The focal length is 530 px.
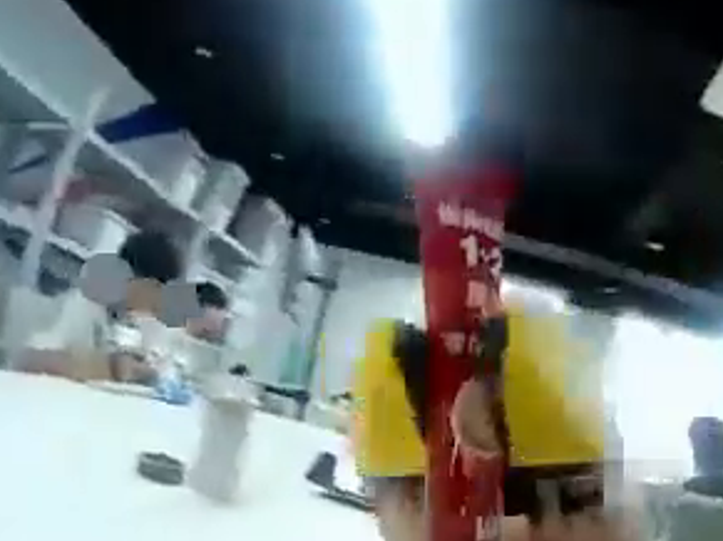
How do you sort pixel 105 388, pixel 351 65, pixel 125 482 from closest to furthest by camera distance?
pixel 125 482 < pixel 105 388 < pixel 351 65

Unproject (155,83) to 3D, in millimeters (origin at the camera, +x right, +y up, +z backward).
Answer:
(-1594, 1449, -3546)

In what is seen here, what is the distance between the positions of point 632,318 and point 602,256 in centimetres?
98.9

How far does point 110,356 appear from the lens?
152.5cm

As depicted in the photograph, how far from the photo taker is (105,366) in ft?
4.94

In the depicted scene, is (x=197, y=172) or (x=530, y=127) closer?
(x=530, y=127)

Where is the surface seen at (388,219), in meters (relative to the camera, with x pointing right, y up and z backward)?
(0.249, 0.493, -5.108)

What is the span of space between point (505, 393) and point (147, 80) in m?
4.09

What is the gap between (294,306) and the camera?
2361 mm

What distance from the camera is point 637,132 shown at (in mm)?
2598

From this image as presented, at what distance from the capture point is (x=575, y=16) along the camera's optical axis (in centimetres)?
203.2

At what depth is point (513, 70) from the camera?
2.57 meters

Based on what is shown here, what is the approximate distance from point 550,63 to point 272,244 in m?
3.44

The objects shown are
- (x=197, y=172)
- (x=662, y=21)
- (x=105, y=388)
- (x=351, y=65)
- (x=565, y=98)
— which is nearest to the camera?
(x=105, y=388)

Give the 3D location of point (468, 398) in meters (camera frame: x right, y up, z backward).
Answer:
(0.020, -0.024, -0.094)

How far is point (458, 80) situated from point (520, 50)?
0.48 metres

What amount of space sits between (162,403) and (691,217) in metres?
3.38

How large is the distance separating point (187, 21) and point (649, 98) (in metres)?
2.60

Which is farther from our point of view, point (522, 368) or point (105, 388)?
point (105, 388)

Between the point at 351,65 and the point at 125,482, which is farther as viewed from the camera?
the point at 351,65

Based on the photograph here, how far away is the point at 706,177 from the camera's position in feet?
8.71

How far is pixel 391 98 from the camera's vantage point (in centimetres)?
319.2

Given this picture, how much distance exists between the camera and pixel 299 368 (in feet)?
7.74
